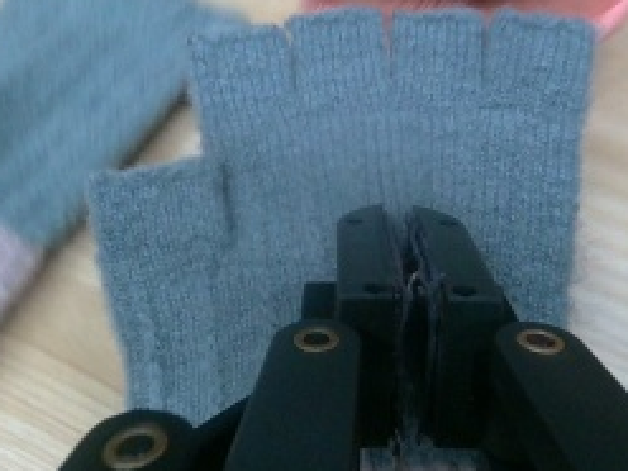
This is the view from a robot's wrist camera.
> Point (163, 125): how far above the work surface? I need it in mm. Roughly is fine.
0
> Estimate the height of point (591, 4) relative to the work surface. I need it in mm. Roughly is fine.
33
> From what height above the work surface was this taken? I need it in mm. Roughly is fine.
144
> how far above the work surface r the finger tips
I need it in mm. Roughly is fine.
42
